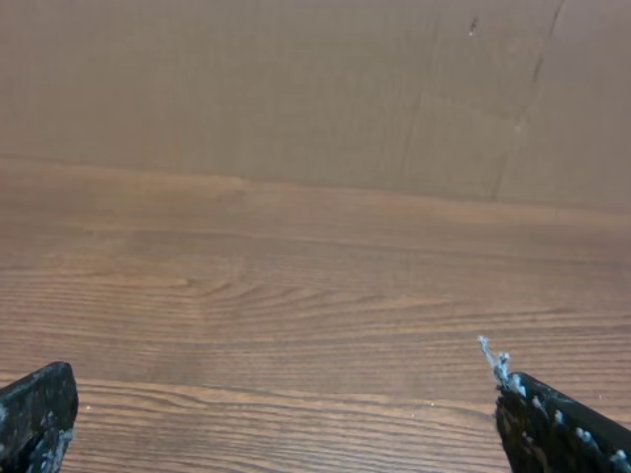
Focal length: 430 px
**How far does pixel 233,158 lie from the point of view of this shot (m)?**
Close to 0.605 m.

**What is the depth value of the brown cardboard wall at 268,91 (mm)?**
About 563 mm from the camera.

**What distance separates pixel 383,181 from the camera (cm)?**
Close to 63.1 cm.

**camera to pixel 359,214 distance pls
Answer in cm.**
I'd estimate 55.3 cm.

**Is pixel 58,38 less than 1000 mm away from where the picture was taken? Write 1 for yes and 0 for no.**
1

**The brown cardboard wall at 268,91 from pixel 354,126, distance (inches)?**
4.9 in

